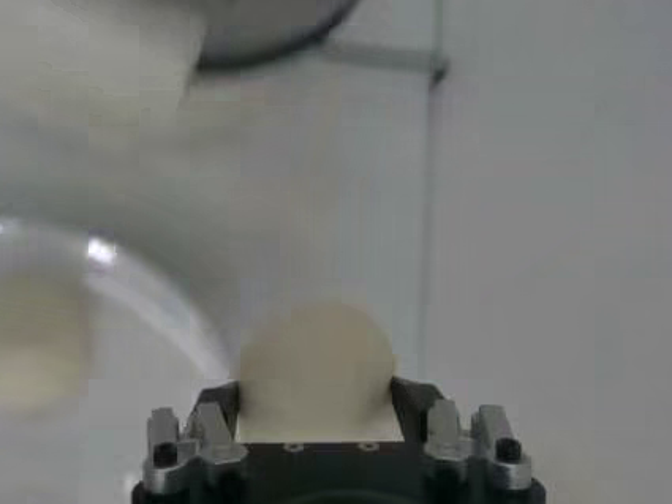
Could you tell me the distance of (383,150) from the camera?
0.497 m

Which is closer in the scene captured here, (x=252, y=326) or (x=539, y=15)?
(x=252, y=326)

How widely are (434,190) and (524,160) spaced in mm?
137

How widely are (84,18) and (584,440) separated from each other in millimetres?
636

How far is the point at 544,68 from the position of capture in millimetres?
627

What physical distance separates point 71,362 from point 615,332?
60.4cm

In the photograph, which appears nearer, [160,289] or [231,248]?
[160,289]

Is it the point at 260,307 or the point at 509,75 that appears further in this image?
the point at 509,75

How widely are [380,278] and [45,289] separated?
278 mm

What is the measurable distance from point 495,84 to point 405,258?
230mm

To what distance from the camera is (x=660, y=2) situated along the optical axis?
76.2 centimetres

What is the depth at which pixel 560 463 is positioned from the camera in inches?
22.85

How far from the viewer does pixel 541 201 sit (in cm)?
60.2

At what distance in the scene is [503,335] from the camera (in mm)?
554

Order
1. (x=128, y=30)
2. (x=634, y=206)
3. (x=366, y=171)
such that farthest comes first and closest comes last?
1. (x=634, y=206)
2. (x=366, y=171)
3. (x=128, y=30)

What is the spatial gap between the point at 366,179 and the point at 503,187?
177mm

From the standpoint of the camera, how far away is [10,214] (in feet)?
1.079

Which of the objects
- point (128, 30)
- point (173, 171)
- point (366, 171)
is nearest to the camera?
point (128, 30)

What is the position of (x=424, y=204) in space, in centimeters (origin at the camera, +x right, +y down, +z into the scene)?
(8.4, -4.5, 51.6)

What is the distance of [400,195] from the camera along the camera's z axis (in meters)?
0.502

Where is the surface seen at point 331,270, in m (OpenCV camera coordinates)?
(-0.005, 0.017, 0.455)

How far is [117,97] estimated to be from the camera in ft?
0.629

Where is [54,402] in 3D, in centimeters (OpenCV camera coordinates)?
(-18.7, 10.0, 32.7)
